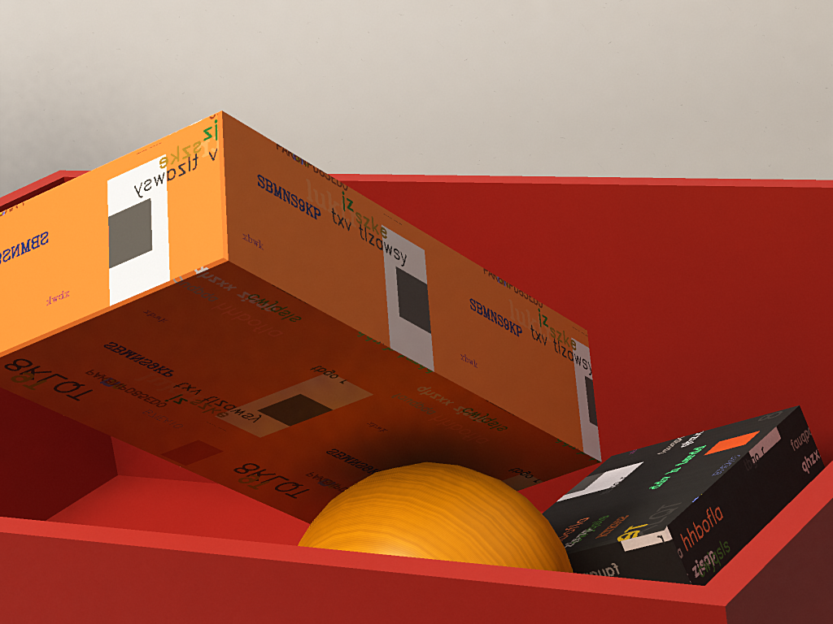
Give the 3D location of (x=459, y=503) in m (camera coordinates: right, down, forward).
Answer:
(0.011, 0.051, 0.720)

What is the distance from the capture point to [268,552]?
59.8 centimetres

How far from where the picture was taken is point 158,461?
0.996 meters

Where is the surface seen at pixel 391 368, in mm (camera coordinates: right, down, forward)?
(-6, 15, 700)

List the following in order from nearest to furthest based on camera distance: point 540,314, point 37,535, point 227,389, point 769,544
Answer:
point 769,544
point 37,535
point 227,389
point 540,314

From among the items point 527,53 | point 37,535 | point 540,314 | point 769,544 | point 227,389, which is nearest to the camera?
point 769,544

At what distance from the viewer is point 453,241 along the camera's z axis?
89.7 centimetres

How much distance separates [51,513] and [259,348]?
312 mm

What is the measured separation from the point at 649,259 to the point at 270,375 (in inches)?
7.90

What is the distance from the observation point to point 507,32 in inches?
56.30

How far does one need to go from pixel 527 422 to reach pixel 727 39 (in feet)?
2.367

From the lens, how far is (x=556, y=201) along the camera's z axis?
87.2 centimetres

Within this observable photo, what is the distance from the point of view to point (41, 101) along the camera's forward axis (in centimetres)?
146.0

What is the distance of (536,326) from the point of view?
75.8 centimetres

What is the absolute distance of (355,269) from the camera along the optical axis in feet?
2.257

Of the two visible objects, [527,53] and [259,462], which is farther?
[527,53]

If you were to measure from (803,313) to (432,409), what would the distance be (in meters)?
0.166

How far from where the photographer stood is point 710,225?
846mm

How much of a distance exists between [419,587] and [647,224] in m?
0.304

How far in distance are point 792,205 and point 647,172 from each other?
62.1 cm

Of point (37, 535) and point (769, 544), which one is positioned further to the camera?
point (37, 535)

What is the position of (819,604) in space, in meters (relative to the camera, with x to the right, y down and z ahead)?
(0.087, 0.063, 0.580)

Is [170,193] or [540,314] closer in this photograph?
[170,193]
